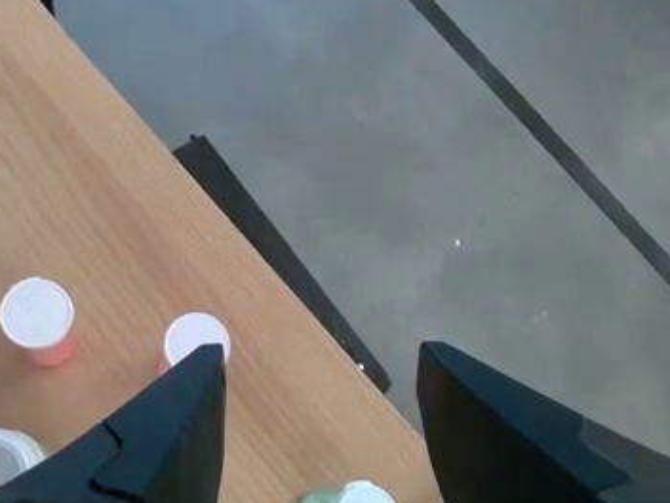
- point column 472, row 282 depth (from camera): 1.59 metres.
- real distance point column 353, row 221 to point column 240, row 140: 0.34 metres.
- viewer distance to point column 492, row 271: 1.63 metres.
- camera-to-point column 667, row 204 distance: 1.93 metres.
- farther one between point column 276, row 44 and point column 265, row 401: Point column 276, row 44.
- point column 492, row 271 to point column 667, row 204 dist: 0.68 metres.
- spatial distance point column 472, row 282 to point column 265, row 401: 1.35 metres.
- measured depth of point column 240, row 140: 1.50 metres.
